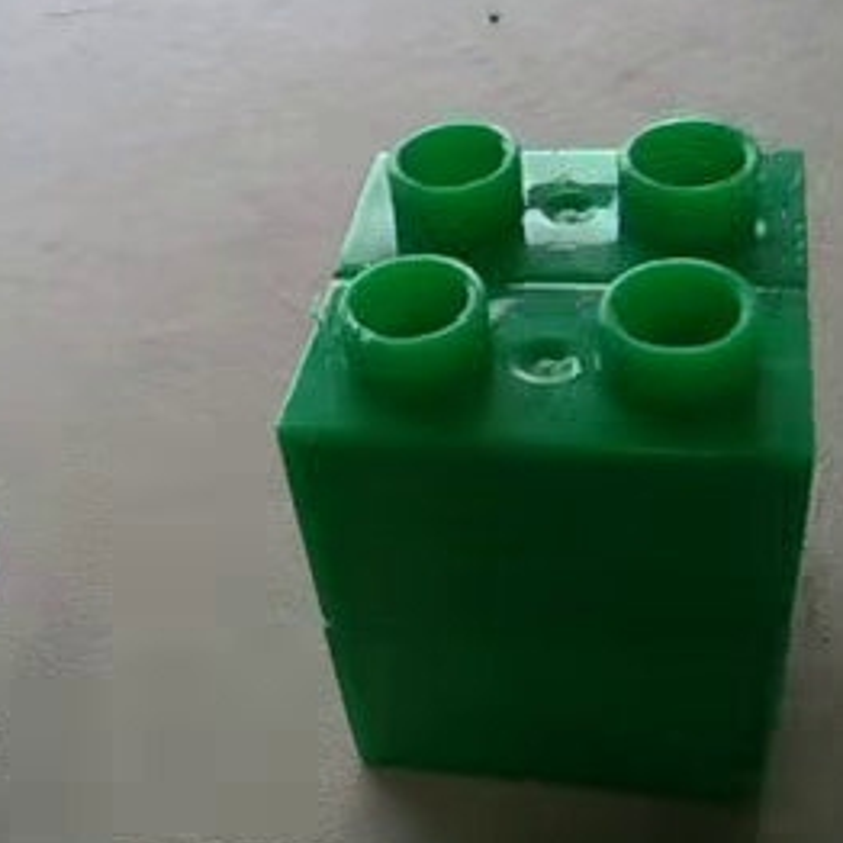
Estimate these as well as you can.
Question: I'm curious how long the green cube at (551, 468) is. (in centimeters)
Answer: It comes to about 4.7cm.

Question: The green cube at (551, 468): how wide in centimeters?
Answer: About 3.1cm, judging by the image.

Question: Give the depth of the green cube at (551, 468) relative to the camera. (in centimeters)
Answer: The depth is 7.5cm.

